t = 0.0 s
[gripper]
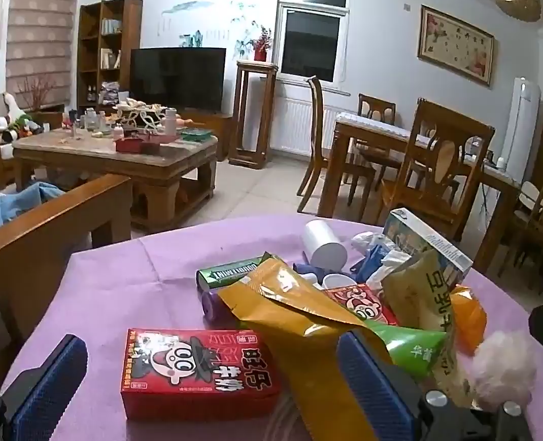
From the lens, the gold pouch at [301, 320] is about 17.9cm away.
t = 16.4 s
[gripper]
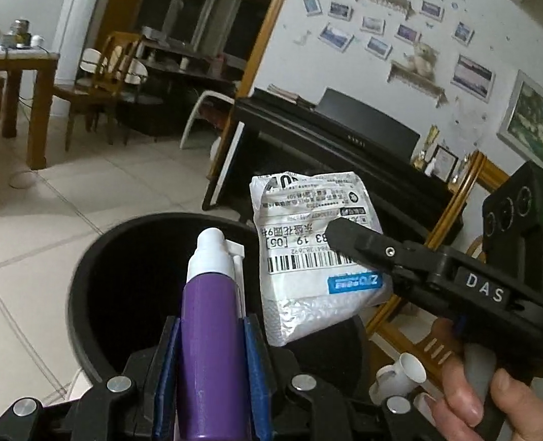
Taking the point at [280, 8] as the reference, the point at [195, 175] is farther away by 55.5cm.
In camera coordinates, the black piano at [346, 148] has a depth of 170.3cm.
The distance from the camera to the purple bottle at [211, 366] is 8.6cm.
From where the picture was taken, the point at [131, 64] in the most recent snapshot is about 244.8cm away.
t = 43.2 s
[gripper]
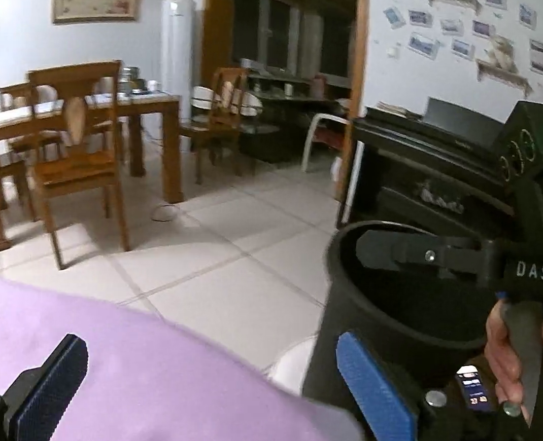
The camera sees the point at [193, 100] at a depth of 360.1cm.
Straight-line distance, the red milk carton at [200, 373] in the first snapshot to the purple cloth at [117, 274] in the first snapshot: 18.6cm.
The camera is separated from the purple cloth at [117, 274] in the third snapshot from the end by 30.8cm.
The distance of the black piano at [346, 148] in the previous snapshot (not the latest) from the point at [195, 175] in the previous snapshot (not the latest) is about 147.6cm.
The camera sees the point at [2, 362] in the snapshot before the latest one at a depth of 67.6cm.
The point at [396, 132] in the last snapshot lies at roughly 190.4cm from the camera.
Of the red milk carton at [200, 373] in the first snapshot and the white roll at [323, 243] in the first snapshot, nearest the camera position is the red milk carton.
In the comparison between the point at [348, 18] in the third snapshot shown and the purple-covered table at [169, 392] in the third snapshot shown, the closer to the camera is the purple-covered table at [169, 392] in the third snapshot shown.
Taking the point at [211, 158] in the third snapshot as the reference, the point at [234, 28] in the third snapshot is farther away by 71.0cm.
